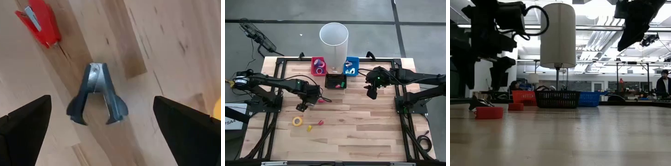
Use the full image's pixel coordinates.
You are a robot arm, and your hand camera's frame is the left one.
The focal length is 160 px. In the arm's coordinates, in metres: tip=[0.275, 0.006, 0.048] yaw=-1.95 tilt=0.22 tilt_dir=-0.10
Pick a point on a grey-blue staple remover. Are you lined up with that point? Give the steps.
Grey-blue staple remover: at (94, 78)
Spot straight below the gripper: (103, 95)
Gap right in the image ≈ -0.008 m
Gap up in the image ≈ 0.014 m
Image right, in the arm's axes = (cos(yaw), sin(yaw)) = (cos(-1.95), sin(-1.95)) = (-0.370, -0.929)
Image up, in the arm's axes = (-sin(yaw), cos(yaw)) = (0.929, -0.370)
Move = gap right × image right + gap up × image up = -0.008 × (-0.370, -0.929) + 0.014 × (0.929, -0.370) = (0.016, 0.002) m
Target = tip + move = (0.275, 0.006) + (0.016, 0.002) = (0.291, 0.008) m
Length of the move = √(0.016² + 0.002²) = 0.016 m
Lined up (within 0.02 m)? 0.016 < 0.02, so yes
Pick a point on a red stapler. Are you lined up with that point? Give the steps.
Red stapler: at (39, 20)
Spot straight below the gripper: (103, 95)
Gap right in the image ≈ -0.052 m
Gap up in the image ≈ 0.063 m
Image right, in the arm's axes = (cos(yaw), sin(yaw)) = (cos(-1.95), sin(-1.95)) = (-0.370, -0.929)
Image up, in the arm's axes = (-sin(yaw), cos(yaw)) = (0.929, -0.370)
Move = gap right × image right + gap up × image up = -0.052 × (-0.370, -0.929) + 0.063 × (0.929, -0.370) = (0.078, 0.025) m
Target = tip + move = (0.275, 0.006) + (0.078, 0.025) = (0.353, 0.031) m
Length of the move = √(0.078² + 0.025²) = 0.082 m
Lined up (within 0.02 m)? 0.082 ≥ 0.02, so no
